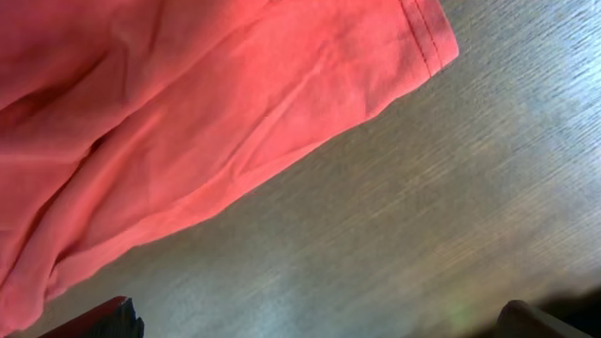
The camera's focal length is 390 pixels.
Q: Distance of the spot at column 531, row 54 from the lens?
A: 7.0 inches or so.
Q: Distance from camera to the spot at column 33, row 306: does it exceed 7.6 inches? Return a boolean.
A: true
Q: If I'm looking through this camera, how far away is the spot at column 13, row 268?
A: That's 10.9 inches.
